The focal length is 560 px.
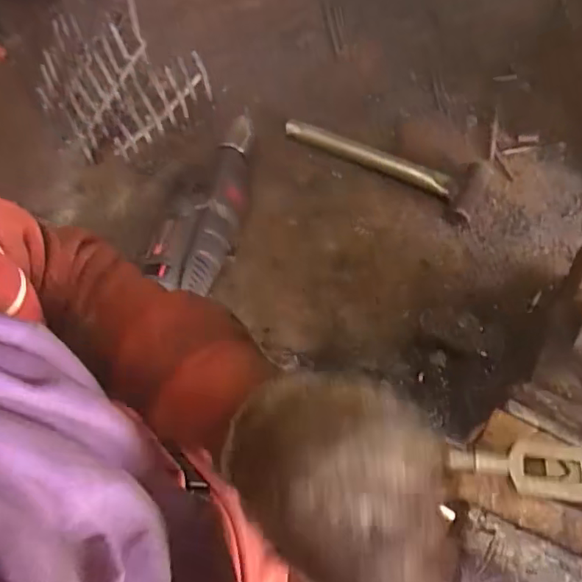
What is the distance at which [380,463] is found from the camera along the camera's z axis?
0.836 feet

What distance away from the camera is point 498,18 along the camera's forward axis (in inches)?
28.49

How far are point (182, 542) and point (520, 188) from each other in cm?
51.9

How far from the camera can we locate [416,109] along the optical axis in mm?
670

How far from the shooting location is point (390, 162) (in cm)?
64.1

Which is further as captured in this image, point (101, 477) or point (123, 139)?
point (123, 139)

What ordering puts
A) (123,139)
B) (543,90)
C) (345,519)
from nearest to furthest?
(345,519) < (123,139) < (543,90)

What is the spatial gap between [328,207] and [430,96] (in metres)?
0.186

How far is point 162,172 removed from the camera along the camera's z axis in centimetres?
65.5

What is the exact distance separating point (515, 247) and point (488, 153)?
0.399 feet

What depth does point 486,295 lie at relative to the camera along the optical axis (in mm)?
605

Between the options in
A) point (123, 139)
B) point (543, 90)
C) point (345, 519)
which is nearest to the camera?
point (345, 519)

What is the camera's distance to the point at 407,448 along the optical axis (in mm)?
265

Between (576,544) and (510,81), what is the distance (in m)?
0.561

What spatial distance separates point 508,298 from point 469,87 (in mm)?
289

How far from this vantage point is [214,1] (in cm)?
69.6

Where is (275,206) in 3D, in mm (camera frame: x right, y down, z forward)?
(-18, -98, 650)

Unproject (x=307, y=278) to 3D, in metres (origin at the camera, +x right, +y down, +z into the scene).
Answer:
(0.018, -0.014, 0.616)

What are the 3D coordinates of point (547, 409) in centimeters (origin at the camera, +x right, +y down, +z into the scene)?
(16.4, 7.6, 35.0)

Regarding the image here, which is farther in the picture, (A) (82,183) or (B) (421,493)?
(A) (82,183)

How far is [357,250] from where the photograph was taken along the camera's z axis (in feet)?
2.066

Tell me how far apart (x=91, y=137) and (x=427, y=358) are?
45.3 centimetres

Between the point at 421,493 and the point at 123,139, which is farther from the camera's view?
the point at 123,139
